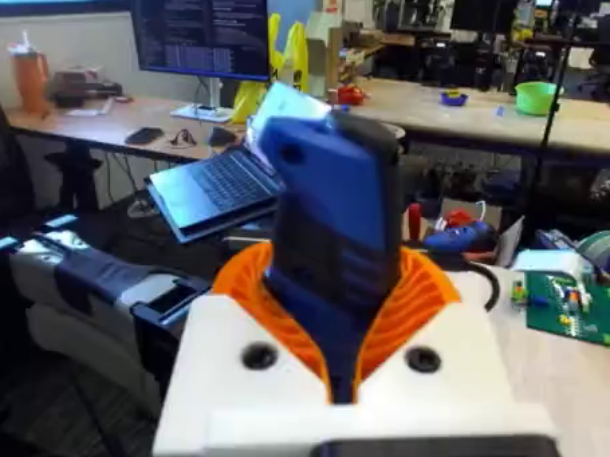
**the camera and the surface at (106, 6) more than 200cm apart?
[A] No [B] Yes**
[B] Yes

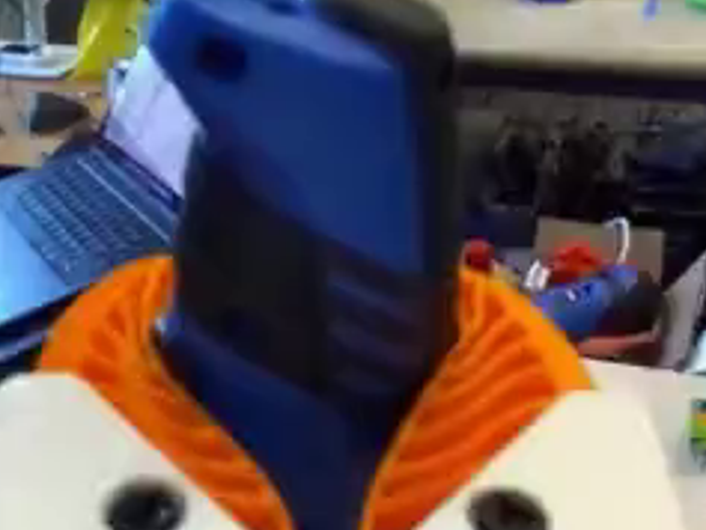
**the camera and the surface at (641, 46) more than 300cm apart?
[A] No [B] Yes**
[A] No

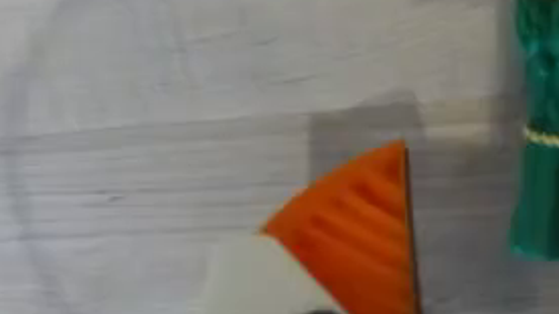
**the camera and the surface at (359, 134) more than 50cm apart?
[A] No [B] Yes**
[A] No

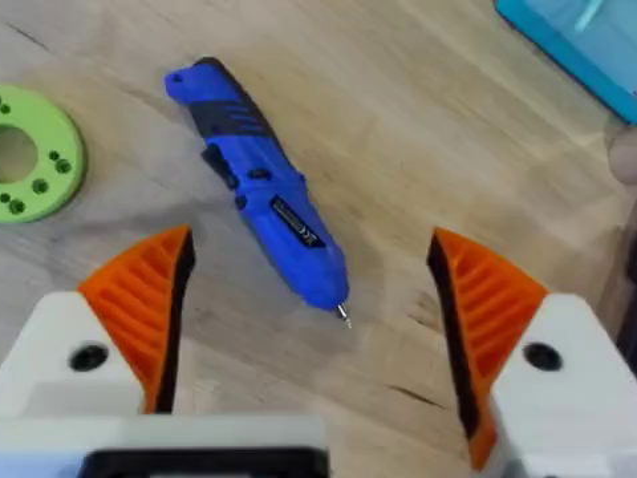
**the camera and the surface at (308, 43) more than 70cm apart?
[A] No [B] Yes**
[A] No

